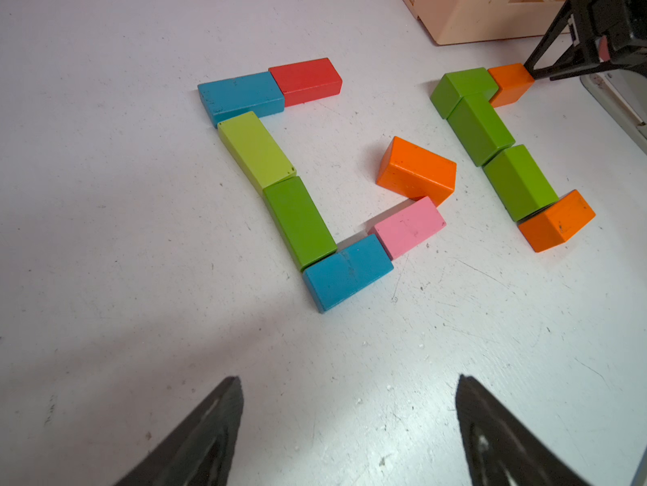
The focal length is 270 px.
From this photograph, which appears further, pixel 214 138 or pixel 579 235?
pixel 579 235

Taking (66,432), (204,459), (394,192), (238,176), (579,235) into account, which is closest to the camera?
(204,459)

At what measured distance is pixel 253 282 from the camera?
188 mm

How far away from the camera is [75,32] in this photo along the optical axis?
9.06 inches

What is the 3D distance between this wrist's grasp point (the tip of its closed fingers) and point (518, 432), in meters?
0.05

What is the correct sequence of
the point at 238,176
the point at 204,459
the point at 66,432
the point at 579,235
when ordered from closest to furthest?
the point at 204,459, the point at 66,432, the point at 238,176, the point at 579,235

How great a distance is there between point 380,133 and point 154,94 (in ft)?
0.62

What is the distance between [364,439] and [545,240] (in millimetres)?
222

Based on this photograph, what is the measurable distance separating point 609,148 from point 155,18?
53.9 cm

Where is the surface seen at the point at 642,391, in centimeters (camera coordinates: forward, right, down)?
(21.3, 27.8, 12.1)

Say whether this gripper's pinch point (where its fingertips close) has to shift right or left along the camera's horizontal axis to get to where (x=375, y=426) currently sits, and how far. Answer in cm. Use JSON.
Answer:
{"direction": "right", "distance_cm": 2.5}

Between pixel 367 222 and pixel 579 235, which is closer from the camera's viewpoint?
pixel 367 222

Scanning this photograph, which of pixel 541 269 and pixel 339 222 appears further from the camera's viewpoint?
pixel 541 269

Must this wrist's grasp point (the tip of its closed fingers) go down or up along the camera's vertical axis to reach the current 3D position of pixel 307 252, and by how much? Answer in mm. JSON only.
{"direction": "up", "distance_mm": 43}

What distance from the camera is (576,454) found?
185mm

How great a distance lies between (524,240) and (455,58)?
23.1cm

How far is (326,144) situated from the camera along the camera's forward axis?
23.9 cm

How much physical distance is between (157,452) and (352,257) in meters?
0.14

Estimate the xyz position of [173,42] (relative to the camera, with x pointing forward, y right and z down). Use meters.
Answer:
(0.245, -0.128, -0.162)

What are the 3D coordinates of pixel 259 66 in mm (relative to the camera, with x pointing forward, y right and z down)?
(255, -58, -153)

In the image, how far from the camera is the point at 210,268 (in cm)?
18.6

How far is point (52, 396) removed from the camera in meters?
0.15

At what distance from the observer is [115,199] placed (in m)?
0.19

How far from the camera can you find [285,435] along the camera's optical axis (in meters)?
0.16

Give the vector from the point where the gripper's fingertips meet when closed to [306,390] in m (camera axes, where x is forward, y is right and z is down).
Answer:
(0.075, -0.019, 0.036)

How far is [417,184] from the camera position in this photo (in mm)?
217

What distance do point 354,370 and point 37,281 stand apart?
0.19 m
